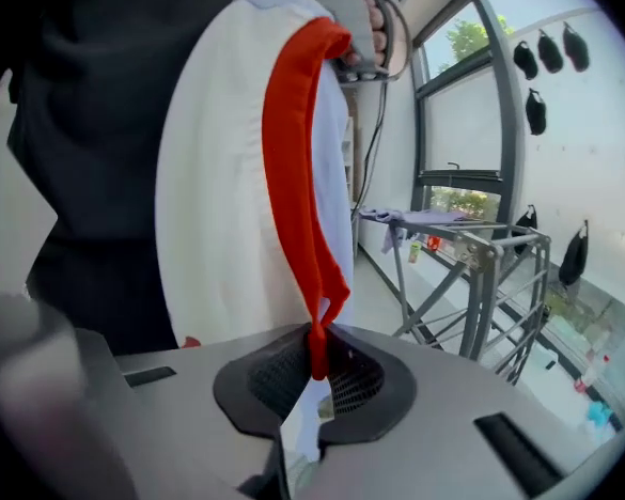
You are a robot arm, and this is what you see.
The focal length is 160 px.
1. Work out how far the surface at column 385, row 125 is from the camera's viewpoint. A rough figure will do. Reply in plain English.
The camera is 1.3 m from the surface at column 385, row 125.
2. Estimate depth: the surface at column 366, row 311. A rough figure will do. Reply in plain English.
1.3 m, roughly.
3. Which would the camera see as farther away: the surface at column 400, row 186 or the surface at column 439, row 317? Reply in plain English.
The surface at column 400, row 186 is farther.
